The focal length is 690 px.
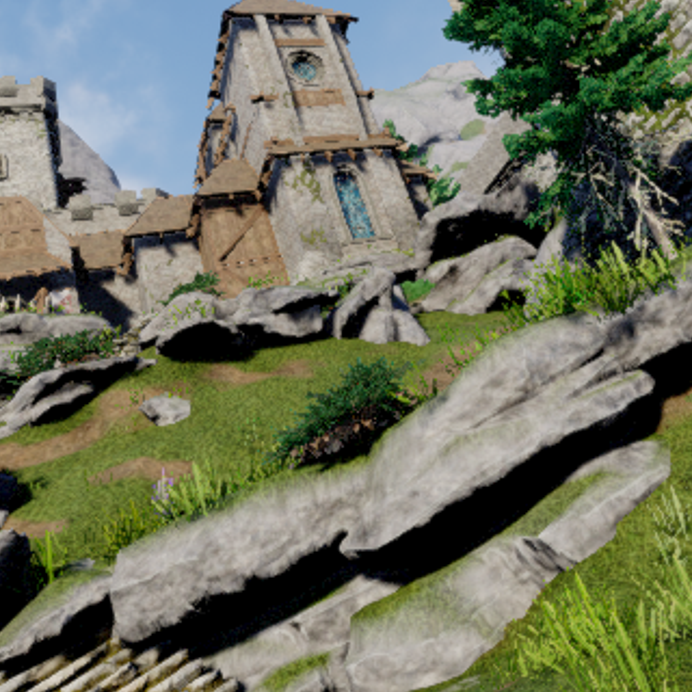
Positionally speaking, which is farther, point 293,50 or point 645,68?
point 293,50

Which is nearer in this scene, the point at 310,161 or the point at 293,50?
the point at 310,161

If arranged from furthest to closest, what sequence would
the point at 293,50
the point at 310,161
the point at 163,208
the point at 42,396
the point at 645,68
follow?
the point at 163,208 → the point at 293,50 → the point at 310,161 → the point at 42,396 → the point at 645,68

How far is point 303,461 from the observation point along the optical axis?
9891mm

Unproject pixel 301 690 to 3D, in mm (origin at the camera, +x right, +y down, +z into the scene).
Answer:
(-380, 3604, 8523)

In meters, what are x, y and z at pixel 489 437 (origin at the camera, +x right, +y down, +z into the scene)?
(1.63, 0.97, 7.87)

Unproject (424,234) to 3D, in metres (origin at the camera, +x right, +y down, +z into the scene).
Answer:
(3.34, -4.70, 28.28)

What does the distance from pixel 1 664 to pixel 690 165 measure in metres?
14.4

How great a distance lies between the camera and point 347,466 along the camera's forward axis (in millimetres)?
9138

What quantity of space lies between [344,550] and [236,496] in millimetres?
1835

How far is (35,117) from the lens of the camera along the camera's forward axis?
5898cm

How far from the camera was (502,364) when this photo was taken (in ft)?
27.0

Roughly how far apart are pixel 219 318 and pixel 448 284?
32.5 ft

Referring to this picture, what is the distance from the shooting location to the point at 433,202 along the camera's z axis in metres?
39.9

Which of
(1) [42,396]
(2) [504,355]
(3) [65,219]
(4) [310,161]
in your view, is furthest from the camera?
(3) [65,219]

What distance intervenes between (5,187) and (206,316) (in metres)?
44.8

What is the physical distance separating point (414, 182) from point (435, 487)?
31.8m

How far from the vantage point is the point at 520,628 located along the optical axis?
7233 millimetres

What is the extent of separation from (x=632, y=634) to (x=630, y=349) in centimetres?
374

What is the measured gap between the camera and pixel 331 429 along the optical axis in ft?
30.1

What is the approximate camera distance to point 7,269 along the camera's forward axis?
33.0 metres

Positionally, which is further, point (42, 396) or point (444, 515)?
point (42, 396)

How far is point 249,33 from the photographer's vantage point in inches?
1373
